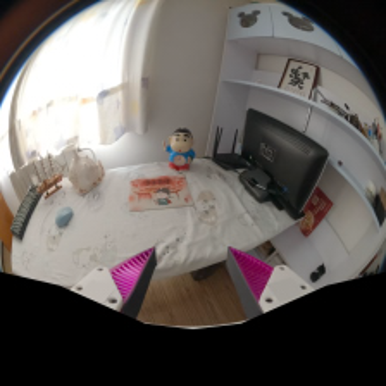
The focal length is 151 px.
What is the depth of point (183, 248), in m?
0.453
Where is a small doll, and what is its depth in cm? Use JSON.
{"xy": [179, 148], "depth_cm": 68.0}
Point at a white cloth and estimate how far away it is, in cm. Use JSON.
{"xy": [121, 238], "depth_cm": 43.7}
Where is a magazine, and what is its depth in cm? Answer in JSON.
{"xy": [161, 192], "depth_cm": 63.8}
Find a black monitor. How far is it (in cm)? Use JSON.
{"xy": [281, 159], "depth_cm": 55.8}
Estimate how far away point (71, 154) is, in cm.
66.7
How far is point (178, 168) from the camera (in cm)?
76.9
